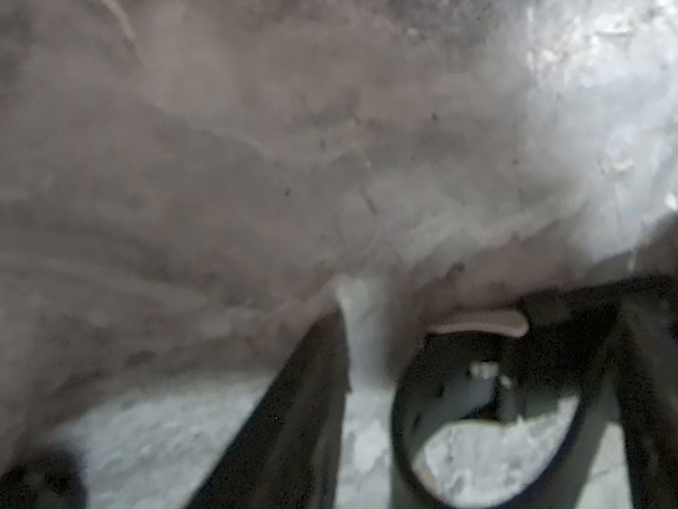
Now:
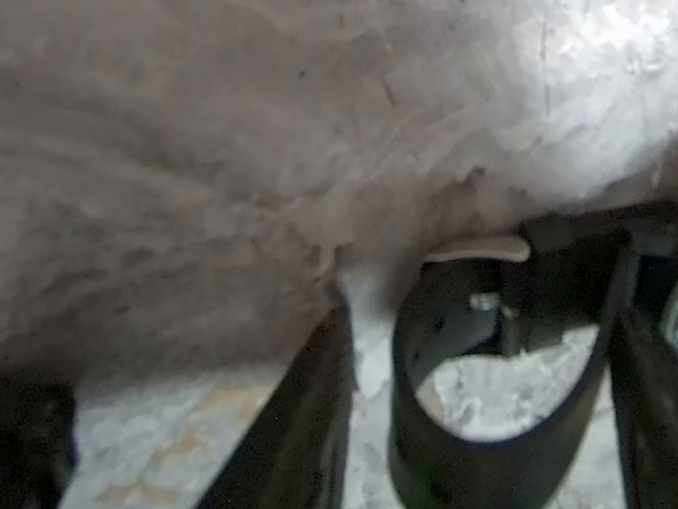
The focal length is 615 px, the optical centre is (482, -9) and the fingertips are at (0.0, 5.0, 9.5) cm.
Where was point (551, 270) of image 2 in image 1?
[544, 346]
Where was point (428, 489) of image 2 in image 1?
out of view
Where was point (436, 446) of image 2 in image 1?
out of view
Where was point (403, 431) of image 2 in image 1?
[400, 501]
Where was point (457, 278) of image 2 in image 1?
[458, 348]
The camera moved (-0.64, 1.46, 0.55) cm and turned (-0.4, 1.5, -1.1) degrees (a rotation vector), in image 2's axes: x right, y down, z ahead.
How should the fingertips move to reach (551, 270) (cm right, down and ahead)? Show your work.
In image 1: (544, 346)
Lens distortion: small, but non-square pixels can throw off triangulation
Depth by eye: about 9.3 cm
Right of the camera: about 1.0 cm
Down from the camera: about 3.9 cm
From the fingertips = (right, down, depth) - fingertips = (1.0, 3.9, 9.3) - (0.0, 5.0, 9.5) = (1.0, -1.1, -0.2) cm
Between the fingers? maybe
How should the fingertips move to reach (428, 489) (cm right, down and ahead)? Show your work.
In image 1: out of view, so can't triangulate
Depth by eye: about 8.2 cm
Right of the camera: about -0.7 cm
Down from the camera: about 6.2 cm
From the fingertips = (right, down, depth) - fingertips = (-0.7, 6.2, 8.2) - (0.0, 5.0, 9.5) = (-0.7, 1.2, -1.3) cm
Between the fingers? yes
